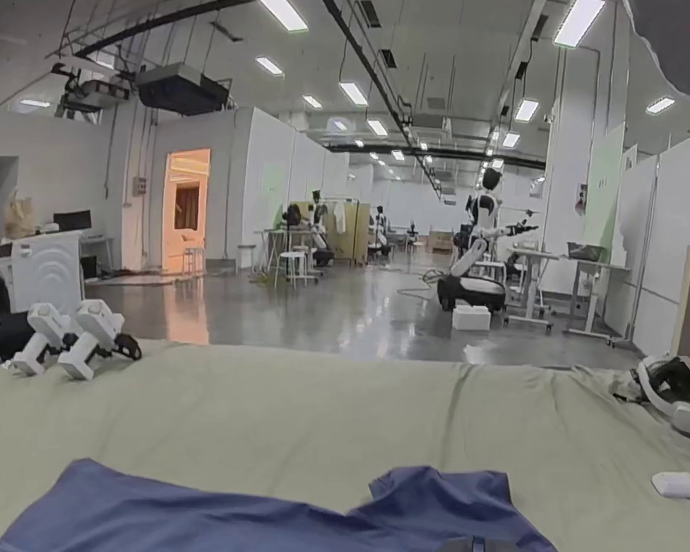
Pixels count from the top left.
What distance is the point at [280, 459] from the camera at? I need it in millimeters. 523 mm
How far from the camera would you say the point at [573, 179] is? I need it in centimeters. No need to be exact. 515 cm
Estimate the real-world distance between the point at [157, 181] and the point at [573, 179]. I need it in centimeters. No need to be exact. 710 cm
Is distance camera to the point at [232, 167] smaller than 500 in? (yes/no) yes
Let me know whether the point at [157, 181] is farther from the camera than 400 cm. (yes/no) yes
